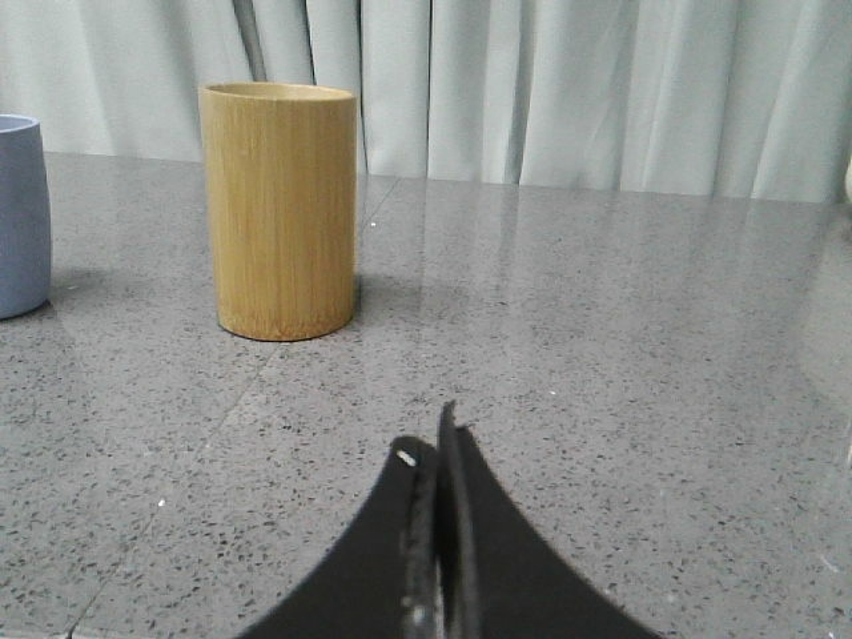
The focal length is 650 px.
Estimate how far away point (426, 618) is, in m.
0.07
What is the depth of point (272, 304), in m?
0.36
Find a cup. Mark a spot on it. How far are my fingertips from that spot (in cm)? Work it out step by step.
Where the fingertips would meet: at (438, 483), depth ≈ 11.7 cm
Cup: at (280, 140), depth ≈ 32.3 cm
Forward = object depth - fingertip depth = 32.3 - 11.7 = 20.6 cm
Right of the fingertips ≈ -7.2 cm
Down from the fingertips ≈ -11.2 cm
Total distance = √(forward² + right² + down²) = √(20.6² + (-7.2)² + (-11.2)²) = 24.5 cm
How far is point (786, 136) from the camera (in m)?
0.70
